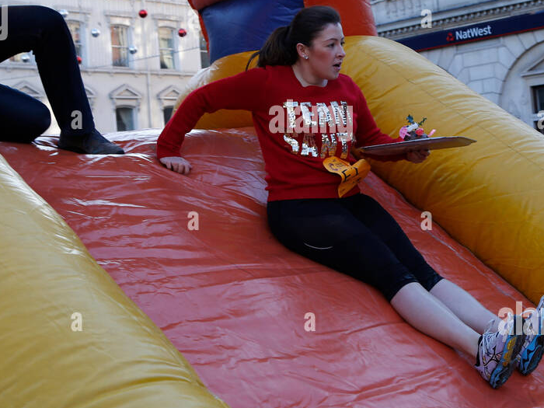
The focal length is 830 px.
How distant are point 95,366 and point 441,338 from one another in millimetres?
1408

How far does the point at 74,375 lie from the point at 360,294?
1.43 m

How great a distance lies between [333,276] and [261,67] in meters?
0.98

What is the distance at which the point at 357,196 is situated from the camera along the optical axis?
3.36 meters

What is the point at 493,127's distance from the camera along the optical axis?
3874 mm

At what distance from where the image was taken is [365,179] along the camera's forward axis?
4.21 m

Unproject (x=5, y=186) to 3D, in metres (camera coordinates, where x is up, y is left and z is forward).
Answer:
(0.05, 0.76, 2.39)

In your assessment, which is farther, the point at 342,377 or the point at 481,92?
the point at 481,92

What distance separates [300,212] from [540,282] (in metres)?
1.10

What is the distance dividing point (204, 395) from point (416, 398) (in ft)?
3.04

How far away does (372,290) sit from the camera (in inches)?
124

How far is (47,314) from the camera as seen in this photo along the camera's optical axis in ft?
6.58

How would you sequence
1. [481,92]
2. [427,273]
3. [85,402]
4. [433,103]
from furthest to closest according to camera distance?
[481,92] > [433,103] > [427,273] > [85,402]

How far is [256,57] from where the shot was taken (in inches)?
168

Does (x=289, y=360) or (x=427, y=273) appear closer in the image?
(x=289, y=360)

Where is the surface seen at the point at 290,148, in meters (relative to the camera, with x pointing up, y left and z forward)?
(0.23, -0.07, 3.31)

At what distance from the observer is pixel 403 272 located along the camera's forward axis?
3.06 meters

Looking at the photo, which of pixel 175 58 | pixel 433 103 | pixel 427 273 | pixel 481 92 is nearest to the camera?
pixel 427 273

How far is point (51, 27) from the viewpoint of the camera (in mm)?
3766

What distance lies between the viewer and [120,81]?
26.7m

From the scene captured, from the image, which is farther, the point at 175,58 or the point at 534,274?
the point at 175,58

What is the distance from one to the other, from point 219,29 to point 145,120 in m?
23.4

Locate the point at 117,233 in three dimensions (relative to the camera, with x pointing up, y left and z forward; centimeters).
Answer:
(-11, 58, 314)
